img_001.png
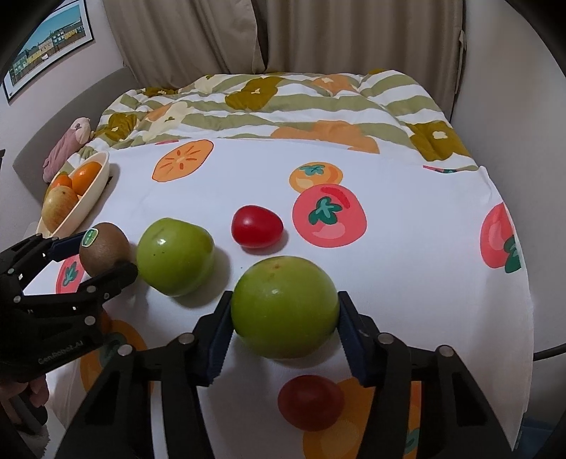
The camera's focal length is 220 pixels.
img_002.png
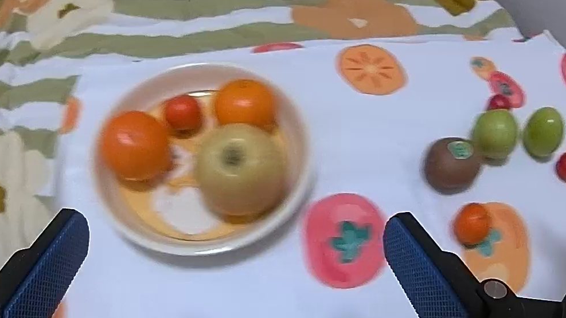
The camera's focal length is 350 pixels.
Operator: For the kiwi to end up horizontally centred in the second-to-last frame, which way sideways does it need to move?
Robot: Right
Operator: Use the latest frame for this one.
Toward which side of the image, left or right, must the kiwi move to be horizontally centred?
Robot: Left
